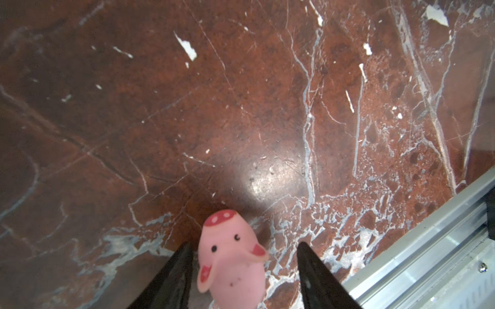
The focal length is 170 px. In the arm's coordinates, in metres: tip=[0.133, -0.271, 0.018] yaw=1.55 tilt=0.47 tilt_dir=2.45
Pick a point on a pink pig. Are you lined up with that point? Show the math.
Pink pig: pixel (230, 257)
Spot straight below the gripper: (245, 254)
Offset right in the picture ≈ -0.011 m
Offset up in the picture ≈ 0.010 m
Picture right, in the arm's axes = (cos(yaw), sin(yaw)) = (cos(1.55), sin(1.55)) = (0.021, 1.000)
Picture up, in the arm's axes = (-sin(yaw), cos(yaw)) = (-1.000, 0.021)
Move = offset right × picture right + offset up × picture up = -0.011 × (0.021, 1.000) + 0.010 × (-1.000, 0.021) = (-0.010, -0.011) m
Goal = tip + move = (0.133, -0.271) + (-0.010, -0.011) = (0.123, -0.282) m
Length of the move = √((-0.010)² + (-0.011)²) = 0.015 m
Lined up (within 0.02 m)? 0.015 < 0.02, so yes
